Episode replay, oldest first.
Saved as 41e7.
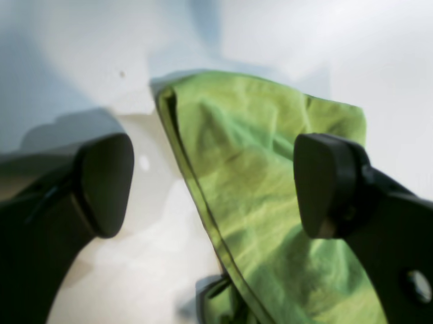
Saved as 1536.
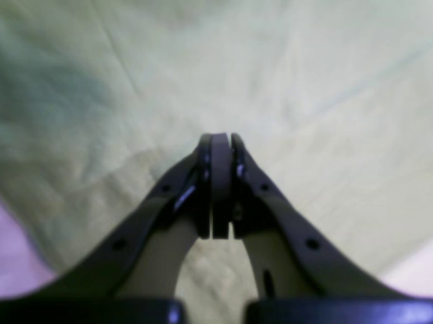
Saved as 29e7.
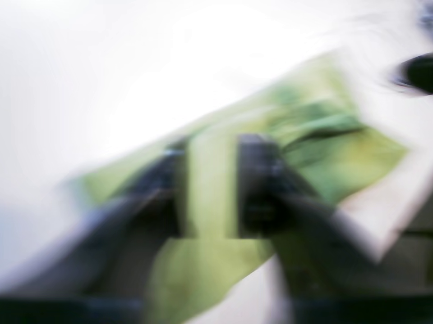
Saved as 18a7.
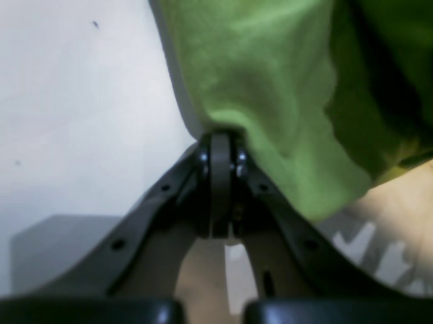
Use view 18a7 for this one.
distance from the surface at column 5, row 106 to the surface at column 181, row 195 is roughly 8.6 cm
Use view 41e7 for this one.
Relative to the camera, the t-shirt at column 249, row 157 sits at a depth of 14.4 cm.
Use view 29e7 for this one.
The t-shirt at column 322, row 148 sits 32.4 cm from the camera.
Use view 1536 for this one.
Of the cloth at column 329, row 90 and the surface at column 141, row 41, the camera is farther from the cloth at column 329, row 90.
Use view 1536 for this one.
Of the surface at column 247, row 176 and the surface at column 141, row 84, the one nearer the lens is the surface at column 247, row 176.
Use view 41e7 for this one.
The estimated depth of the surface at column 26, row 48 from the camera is 8.9 cm.
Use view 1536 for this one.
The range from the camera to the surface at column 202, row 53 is 18.0 cm.
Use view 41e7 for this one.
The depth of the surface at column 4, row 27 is 8.6 cm.
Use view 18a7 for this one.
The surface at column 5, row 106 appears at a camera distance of 10.3 cm.
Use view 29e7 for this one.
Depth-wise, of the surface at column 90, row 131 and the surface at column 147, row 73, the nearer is the surface at column 90, row 131.
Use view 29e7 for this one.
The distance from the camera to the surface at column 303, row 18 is 35.8 cm.
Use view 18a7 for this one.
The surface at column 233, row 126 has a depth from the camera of 11.6 cm.
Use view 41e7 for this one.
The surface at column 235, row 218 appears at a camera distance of 15.9 cm.
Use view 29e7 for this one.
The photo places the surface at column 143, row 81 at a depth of 26.6 cm.
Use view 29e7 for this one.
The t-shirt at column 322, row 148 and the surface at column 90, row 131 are 27.5 cm apart.
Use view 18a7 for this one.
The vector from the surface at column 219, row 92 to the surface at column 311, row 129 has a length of 5.9 cm.
